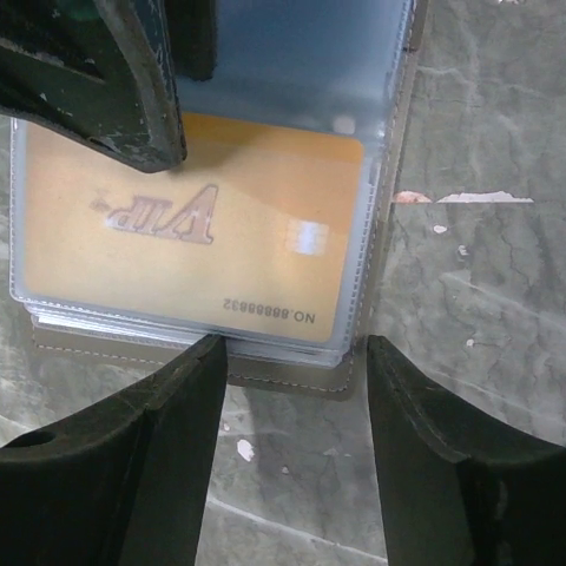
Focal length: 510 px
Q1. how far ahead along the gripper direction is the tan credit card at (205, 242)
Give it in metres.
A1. Still 0.013 m.

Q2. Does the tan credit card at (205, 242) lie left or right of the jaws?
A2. Left!

